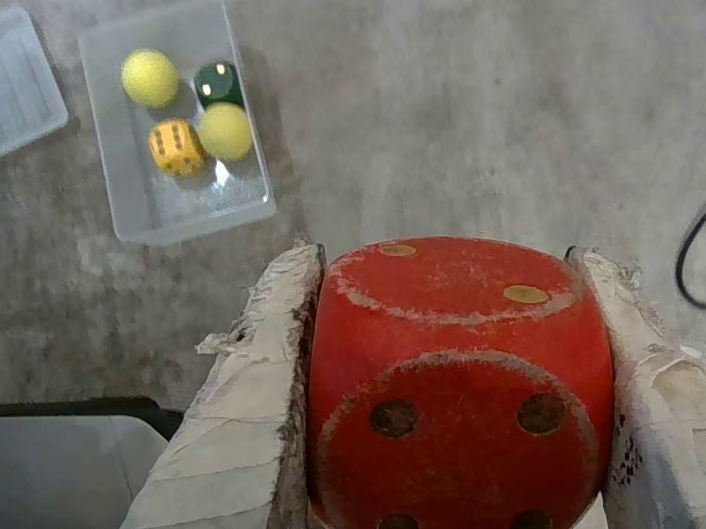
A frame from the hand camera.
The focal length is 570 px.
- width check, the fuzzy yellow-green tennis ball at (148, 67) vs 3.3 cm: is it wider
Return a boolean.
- True
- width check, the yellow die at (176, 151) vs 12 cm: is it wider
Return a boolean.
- False
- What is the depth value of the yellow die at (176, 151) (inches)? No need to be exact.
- 26 in
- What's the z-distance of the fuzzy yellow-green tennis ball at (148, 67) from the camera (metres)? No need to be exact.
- 0.68 m
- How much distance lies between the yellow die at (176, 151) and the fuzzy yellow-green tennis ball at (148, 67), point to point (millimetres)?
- 111 mm
